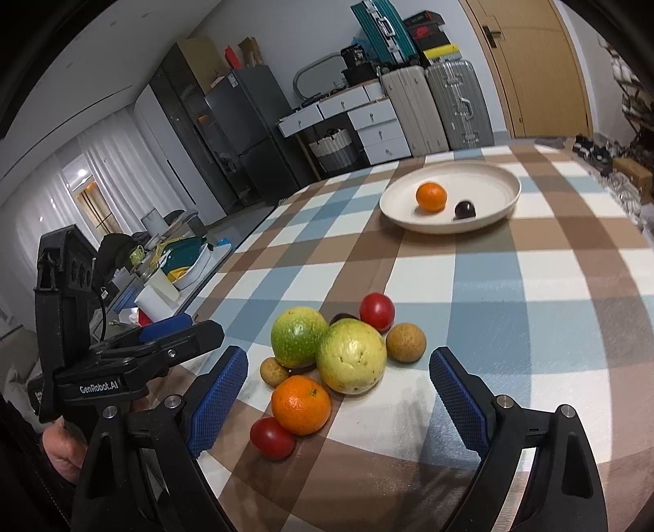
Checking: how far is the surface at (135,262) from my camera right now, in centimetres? Approx. 117.3 cm
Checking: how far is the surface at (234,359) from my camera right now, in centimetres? Approx. 9.9 cm
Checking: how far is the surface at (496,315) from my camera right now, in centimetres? Approx. 16.3 cm
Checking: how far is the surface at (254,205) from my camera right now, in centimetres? Approx. 263.5 cm
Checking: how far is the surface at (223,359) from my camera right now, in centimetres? Approx. 9.7 cm
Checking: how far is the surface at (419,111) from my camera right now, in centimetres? Approx. 135.3 cm
